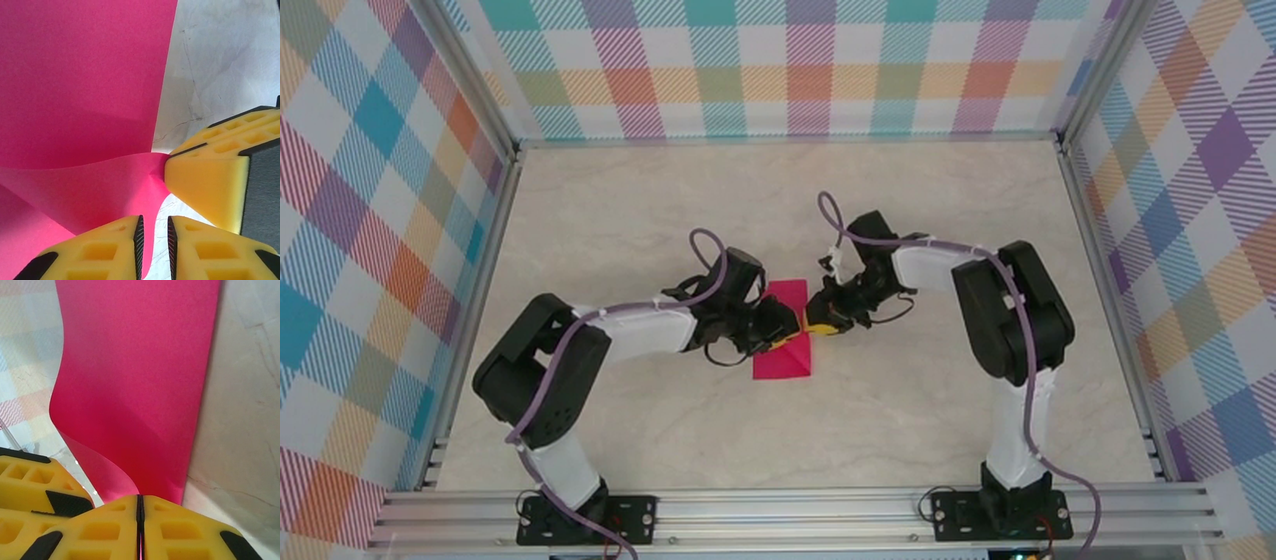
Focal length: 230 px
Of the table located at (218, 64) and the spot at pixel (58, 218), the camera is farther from the table located at (218, 64).
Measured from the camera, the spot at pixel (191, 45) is 0.126 m away.
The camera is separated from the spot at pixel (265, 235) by 0.087 m.
